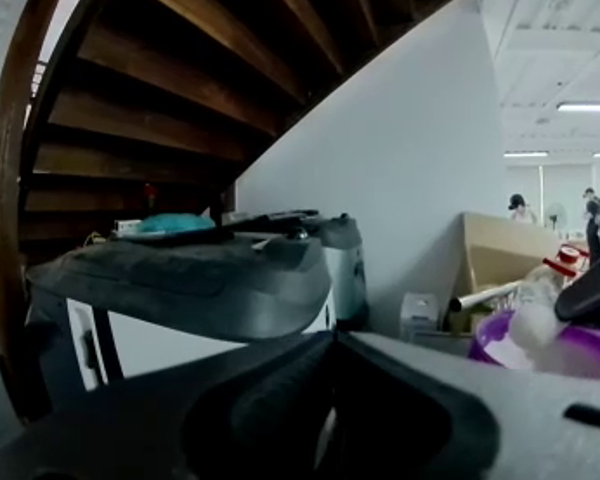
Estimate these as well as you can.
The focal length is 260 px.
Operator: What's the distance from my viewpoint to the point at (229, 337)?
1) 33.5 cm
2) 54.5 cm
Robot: 1)
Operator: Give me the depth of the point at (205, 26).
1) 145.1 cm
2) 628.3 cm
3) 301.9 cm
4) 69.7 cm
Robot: 4)
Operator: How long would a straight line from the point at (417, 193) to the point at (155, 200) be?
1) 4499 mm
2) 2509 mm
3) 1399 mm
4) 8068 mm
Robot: 3)
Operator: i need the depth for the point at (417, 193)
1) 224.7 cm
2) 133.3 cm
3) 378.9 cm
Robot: 2)
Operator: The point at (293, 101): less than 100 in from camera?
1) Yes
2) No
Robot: 1)
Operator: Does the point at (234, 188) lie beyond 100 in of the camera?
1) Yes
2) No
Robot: 2)
